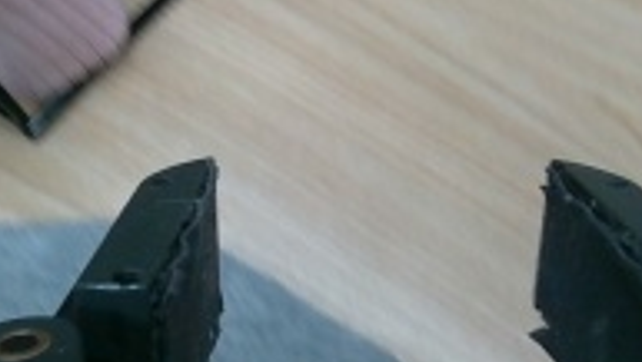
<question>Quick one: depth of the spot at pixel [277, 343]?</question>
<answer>About 16 cm.</answer>
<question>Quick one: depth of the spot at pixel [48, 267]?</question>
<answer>About 17 cm.</answer>
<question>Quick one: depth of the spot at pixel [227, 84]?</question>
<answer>About 20 cm.</answer>
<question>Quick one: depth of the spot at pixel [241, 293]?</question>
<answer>About 17 cm.</answer>
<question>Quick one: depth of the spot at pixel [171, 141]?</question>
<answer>About 19 cm.</answer>
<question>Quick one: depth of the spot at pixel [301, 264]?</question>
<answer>About 18 cm.</answer>
